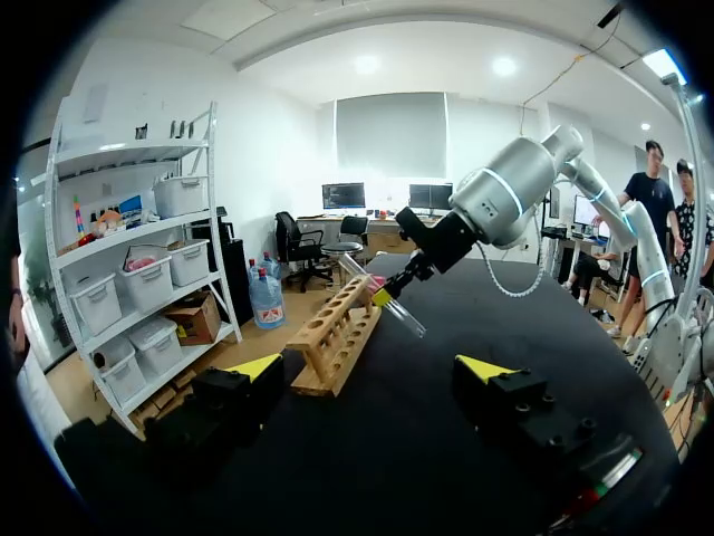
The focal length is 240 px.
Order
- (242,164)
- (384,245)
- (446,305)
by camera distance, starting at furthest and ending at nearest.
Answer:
(242,164) → (384,245) → (446,305)

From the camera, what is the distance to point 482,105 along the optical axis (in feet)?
6.573

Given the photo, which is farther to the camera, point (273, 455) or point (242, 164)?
point (242, 164)

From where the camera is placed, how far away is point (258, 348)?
152.4 cm

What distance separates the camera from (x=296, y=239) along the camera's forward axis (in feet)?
8.251

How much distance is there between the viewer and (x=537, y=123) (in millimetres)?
1817

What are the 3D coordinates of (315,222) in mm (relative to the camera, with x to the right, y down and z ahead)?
(-678, -643, 2935)

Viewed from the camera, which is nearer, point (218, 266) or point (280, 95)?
point (218, 266)

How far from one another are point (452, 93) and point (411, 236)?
2.859 meters

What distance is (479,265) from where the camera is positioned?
0.841 meters

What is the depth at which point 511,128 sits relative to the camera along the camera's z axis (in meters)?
1.987

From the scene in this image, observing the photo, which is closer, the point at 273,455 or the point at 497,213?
the point at 273,455

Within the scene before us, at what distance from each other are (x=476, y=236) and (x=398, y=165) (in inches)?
103.40

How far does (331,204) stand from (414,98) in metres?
1.760

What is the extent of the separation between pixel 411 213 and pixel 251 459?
382mm

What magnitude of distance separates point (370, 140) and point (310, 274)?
1835mm

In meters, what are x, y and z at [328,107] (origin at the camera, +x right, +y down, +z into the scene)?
(-0.546, -2.294, 2.658)

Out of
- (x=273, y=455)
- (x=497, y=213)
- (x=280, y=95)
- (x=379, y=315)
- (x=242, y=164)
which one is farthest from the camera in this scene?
(x=280, y=95)

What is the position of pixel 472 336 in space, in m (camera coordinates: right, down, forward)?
(0.197, 0.120, 0.401)

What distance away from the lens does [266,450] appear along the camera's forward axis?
18.6 centimetres

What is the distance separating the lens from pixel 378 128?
2.546m

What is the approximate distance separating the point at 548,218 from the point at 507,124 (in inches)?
47.41

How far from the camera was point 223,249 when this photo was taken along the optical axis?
1562 millimetres
